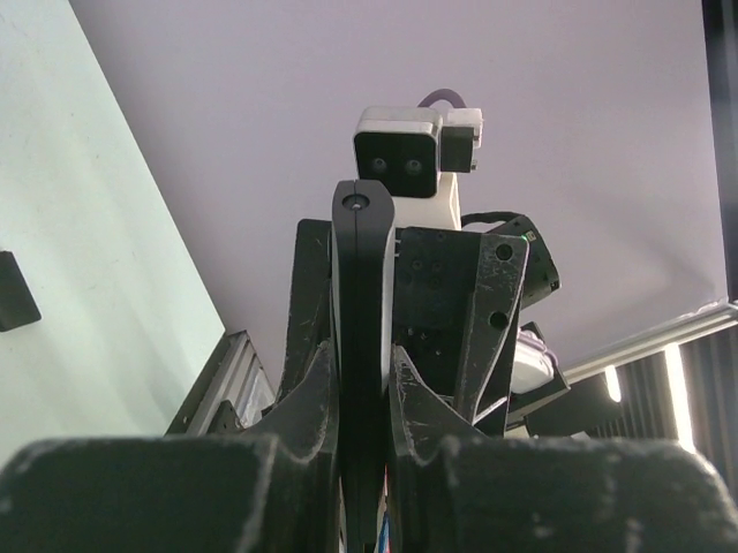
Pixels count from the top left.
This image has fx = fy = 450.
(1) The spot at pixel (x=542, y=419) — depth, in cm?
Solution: Roughly 103.9 centimetres from the viewpoint.
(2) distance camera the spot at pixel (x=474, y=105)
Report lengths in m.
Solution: Its depth is about 0.740 metres.
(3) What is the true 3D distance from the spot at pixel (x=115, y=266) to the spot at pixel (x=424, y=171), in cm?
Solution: approx 39.9 centimetres
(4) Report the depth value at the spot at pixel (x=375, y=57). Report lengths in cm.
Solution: It's about 70.5 centimetres away.
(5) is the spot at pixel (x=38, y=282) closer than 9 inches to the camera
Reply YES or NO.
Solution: NO
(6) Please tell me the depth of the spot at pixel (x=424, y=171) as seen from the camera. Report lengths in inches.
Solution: Maybe 9.4 inches.
